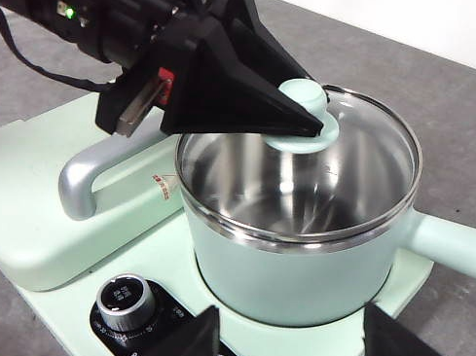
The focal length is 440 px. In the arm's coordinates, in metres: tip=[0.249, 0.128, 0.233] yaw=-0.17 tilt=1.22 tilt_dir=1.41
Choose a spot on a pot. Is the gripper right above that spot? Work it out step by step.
Pot: pixel (292, 274)
Going straight down, the gripper lands: below the picture
Offset right in the picture ≈ 0.000 m
Offset up in the picture ≈ 0.092 m
Picture right, in the arm's axes = (cos(yaw), sin(yaw)) = (cos(-0.17), sin(-0.17)) = (0.986, -0.169)
Picture up, in the arm's axes = (-sin(yaw), cos(yaw)) = (0.169, 0.986)
Move = offset right × picture right + offset up × picture up = 0.000 × (0.986, -0.169) + 0.092 × (0.169, 0.986) = (0.016, 0.091) m
Goal = tip + move = (0.249, 0.128) + (0.016, 0.091) = (0.265, 0.219) m
Distance to move = √(0.016² + 0.091²) = 0.092 m
Lined up (within 0.02 m)? 0.092 ≥ 0.02, so no
